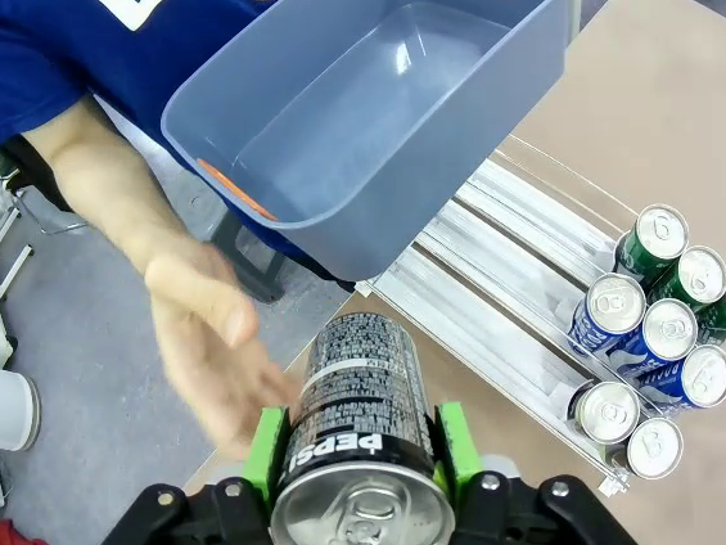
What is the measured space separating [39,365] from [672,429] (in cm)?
242.3

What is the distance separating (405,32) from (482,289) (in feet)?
0.949

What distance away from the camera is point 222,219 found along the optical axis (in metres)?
1.275

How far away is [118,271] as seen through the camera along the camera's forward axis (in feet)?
6.117

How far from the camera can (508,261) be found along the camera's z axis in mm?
512

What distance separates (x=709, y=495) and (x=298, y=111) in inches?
23.13

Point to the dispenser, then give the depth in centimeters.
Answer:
(515, 292), 49.8 centimeters

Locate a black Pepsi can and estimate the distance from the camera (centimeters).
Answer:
(359,436), 11.0 centimeters

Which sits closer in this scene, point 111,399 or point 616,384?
point 616,384

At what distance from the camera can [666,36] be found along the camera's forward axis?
549 millimetres

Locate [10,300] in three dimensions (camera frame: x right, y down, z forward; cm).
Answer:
(-199.4, 14.3, 207.7)

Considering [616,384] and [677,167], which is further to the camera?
[677,167]

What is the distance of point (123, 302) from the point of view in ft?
5.910

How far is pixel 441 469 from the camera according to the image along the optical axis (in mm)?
117

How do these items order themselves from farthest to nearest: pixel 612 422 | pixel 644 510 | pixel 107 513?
1. pixel 107 513
2. pixel 644 510
3. pixel 612 422

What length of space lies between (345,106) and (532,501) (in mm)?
352

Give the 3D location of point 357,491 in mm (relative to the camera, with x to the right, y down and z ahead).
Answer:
(-1, 52, 101)

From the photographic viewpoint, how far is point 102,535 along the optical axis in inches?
57.77

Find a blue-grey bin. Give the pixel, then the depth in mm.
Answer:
[375,113], 371 mm

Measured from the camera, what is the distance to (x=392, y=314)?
1.760 ft
